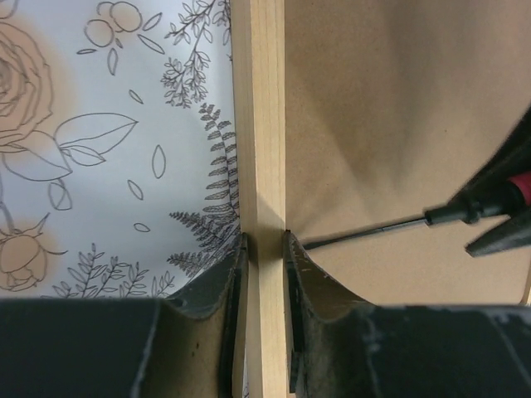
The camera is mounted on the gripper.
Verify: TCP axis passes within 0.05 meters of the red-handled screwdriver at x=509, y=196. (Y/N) N
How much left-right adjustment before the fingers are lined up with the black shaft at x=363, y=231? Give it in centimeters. From here, 5.5 centimeters right.
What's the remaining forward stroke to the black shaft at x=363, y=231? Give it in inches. The black shaft at x=363, y=231 is 0.9 inches ahead.
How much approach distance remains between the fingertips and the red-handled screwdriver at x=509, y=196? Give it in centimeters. I'd say 1.3 centimeters.
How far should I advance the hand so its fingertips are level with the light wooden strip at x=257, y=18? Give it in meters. 0.047 meters or so.
